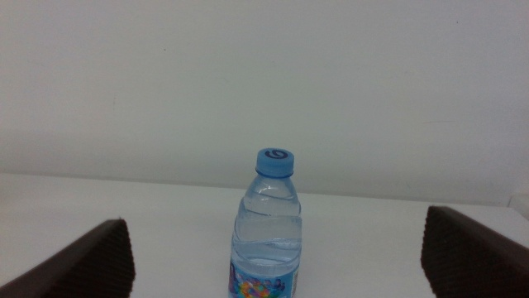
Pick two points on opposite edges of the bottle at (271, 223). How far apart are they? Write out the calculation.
Physical span ~ 6.5 cm
Edge pixels: (234, 221), (301, 226)
Span in pixels = sqrt((301 - 234)**2 + (226 - 221)**2) = 67 px
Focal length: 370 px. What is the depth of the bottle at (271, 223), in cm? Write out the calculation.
Distance from the camera = focal length * physical span / span in pixels = 370 * 6.5 / 67 = 35.9 cm
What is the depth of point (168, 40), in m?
0.584
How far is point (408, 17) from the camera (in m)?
0.574
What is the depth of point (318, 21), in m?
0.574
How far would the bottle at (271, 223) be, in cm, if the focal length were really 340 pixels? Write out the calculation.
Distance from the camera = focal length * physical span / span in pixels = 340 * 6.5 / 67 = 33.0 cm
